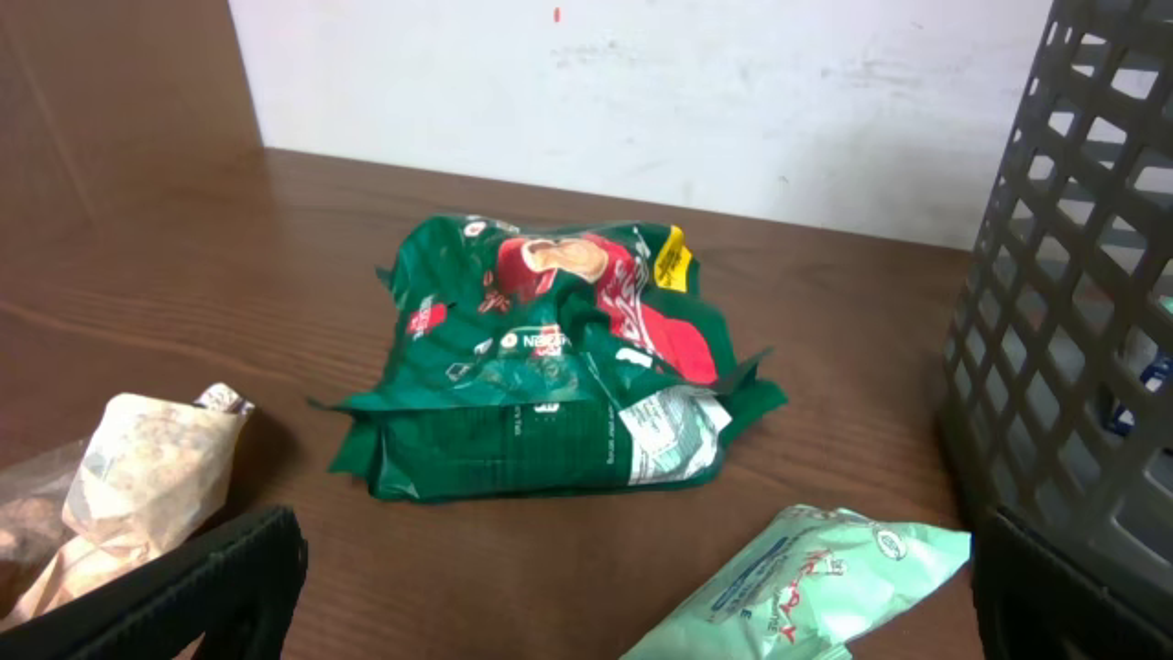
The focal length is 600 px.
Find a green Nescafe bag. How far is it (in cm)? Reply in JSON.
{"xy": [569, 385], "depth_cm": 27.5}
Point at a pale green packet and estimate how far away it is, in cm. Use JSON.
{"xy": [833, 571], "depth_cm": 21.5}
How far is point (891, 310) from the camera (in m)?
0.479
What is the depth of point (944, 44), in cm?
49.2
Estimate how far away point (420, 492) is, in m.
0.294
